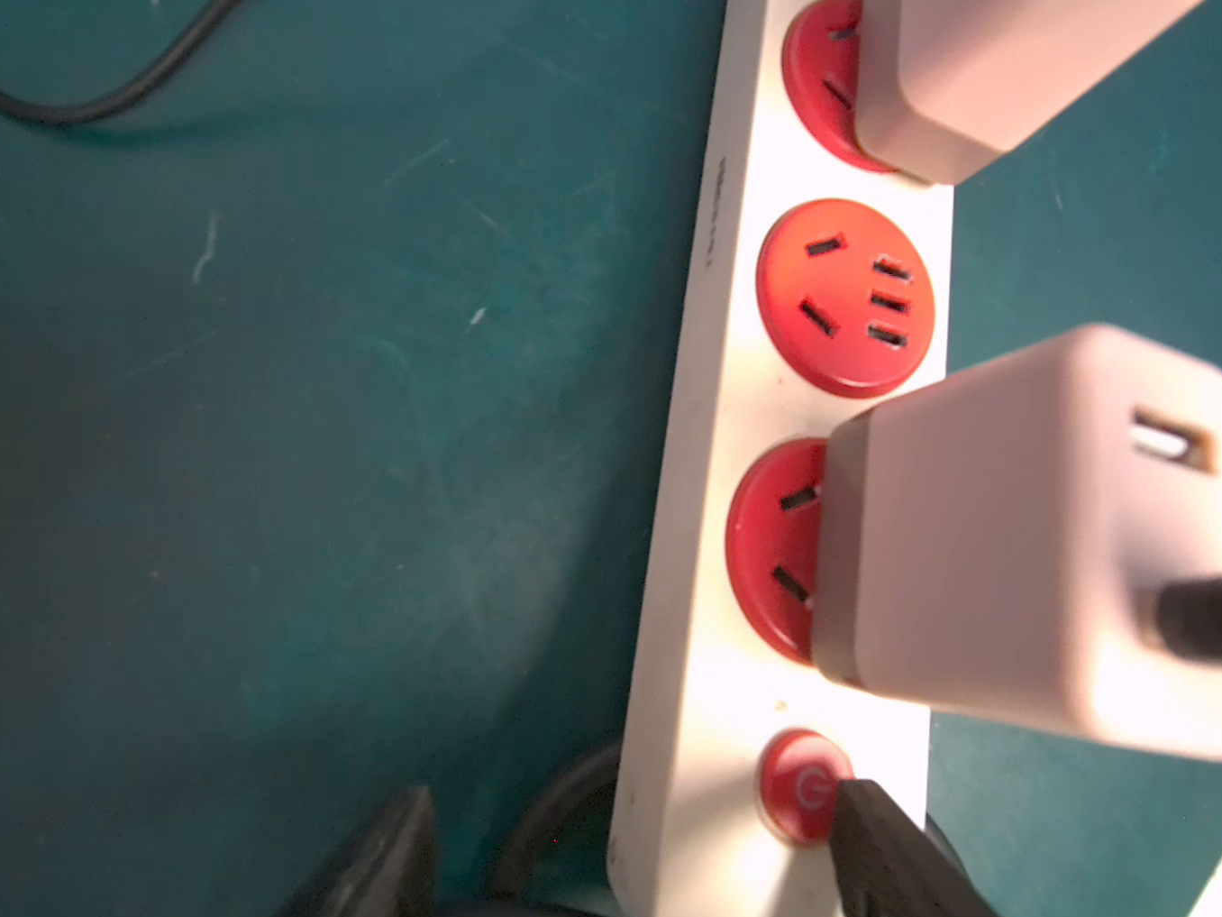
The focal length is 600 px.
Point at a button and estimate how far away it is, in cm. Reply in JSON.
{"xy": [798, 785], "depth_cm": 9.1}
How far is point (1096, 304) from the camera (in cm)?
16.6
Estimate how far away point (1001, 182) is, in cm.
16.4
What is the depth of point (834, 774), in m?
0.092
